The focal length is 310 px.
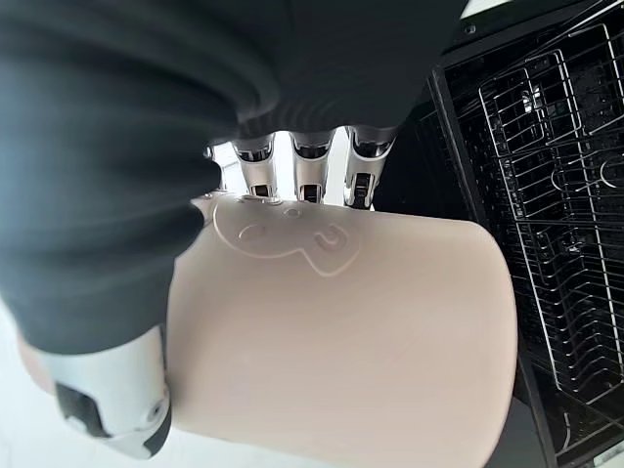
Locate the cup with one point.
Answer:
[342, 332]

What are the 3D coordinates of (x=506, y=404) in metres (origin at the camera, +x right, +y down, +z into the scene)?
(0.052, 0.046, 0.084)

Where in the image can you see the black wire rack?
[557,245]

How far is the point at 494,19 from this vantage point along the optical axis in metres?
0.28

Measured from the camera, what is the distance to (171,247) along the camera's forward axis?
6.0 centimetres

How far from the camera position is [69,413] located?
0.07 meters

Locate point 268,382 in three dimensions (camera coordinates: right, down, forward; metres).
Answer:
(-0.013, 0.043, 0.086)

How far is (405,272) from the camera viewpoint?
0.303 feet

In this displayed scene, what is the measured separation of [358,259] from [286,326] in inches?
1.16

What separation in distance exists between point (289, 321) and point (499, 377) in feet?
0.19

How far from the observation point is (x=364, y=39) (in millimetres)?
58

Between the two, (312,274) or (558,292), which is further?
(558,292)

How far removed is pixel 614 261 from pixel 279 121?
48.1 cm

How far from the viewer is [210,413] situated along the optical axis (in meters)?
0.09

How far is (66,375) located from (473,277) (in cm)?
10.5

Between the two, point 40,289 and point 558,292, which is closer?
point 40,289

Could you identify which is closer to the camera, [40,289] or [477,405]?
[40,289]

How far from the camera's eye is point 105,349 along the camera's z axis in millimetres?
62

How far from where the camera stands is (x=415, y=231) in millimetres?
100
